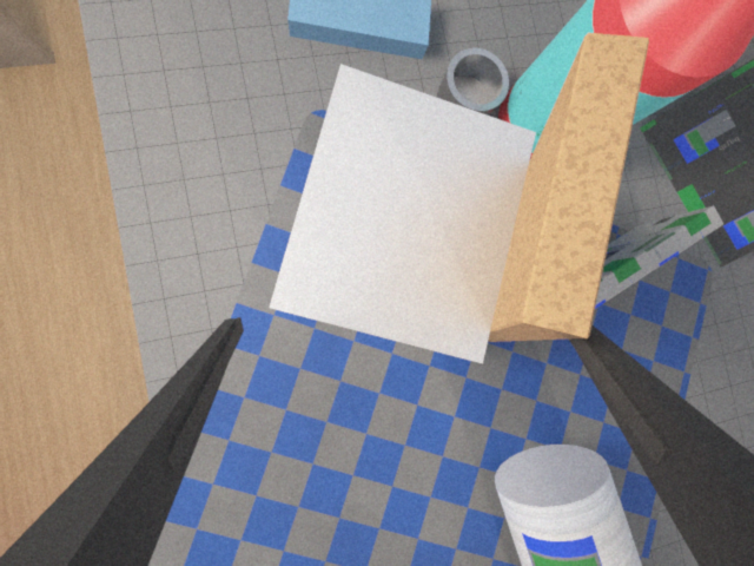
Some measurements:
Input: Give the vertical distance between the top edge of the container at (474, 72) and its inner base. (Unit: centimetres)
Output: Approximately 2.1 centimetres
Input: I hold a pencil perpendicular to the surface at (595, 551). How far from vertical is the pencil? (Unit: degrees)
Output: Approximately 7°
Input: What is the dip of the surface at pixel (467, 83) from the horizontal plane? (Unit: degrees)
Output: Approximately 1°
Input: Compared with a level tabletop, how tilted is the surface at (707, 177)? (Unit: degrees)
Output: Approximately 22°
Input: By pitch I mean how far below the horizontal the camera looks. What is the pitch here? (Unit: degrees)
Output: Approximately 81°
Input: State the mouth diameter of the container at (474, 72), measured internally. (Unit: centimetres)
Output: Approximately 3.3 centimetres
